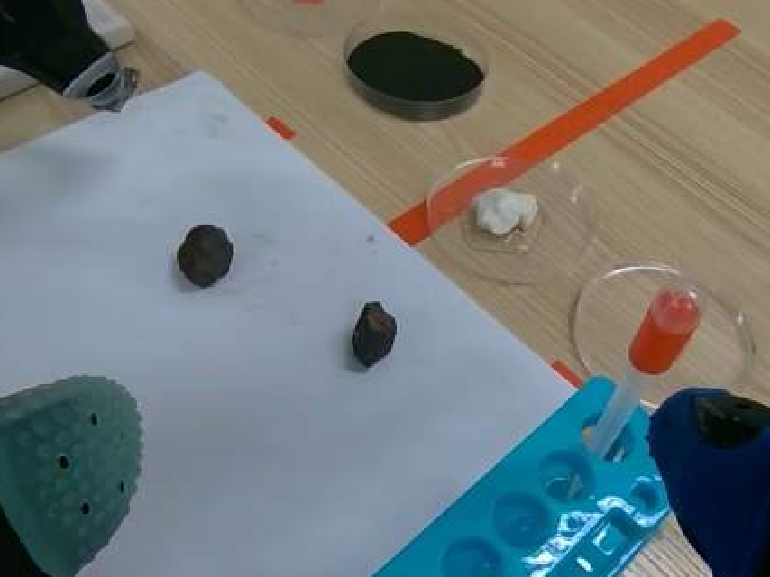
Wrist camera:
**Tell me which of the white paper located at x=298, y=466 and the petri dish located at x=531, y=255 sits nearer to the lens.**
The white paper.

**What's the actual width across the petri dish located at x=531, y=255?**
~92 millimeters.

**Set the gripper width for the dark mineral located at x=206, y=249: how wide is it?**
~27 millimeters.

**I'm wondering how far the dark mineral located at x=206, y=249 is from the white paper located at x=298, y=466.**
~113 millimeters.

